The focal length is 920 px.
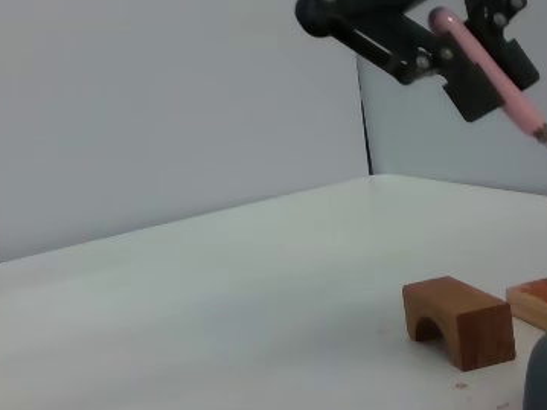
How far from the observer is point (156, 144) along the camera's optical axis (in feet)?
2.901

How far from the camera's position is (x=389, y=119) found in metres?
0.954

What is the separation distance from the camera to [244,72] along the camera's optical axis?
2.996ft

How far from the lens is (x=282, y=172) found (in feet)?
3.108

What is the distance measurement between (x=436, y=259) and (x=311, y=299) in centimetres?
10.9

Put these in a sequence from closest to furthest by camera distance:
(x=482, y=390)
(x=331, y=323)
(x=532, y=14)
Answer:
(x=482, y=390), (x=331, y=323), (x=532, y=14)

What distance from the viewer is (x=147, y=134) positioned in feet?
2.884

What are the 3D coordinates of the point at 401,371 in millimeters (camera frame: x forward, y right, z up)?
(474, 65, -84)

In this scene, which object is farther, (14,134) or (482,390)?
(14,134)

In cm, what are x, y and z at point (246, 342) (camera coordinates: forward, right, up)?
(54.4, -1.6, -8.0)

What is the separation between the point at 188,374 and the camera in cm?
50.6

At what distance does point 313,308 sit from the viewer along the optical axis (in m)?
0.588

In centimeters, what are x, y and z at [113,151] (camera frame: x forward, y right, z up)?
(86.7, -15.2, 5.1)

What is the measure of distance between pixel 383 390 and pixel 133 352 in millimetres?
167

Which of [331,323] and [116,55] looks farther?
[116,55]

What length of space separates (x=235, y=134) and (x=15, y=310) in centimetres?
32.2

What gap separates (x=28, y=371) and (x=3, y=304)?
163mm

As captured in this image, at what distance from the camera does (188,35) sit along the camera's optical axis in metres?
0.883

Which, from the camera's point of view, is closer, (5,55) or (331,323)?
(331,323)

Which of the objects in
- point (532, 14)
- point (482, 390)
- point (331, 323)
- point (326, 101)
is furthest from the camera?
point (326, 101)

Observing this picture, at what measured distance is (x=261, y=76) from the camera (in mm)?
921

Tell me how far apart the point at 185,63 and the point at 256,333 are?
1.311 feet

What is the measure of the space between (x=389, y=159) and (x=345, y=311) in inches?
16.59
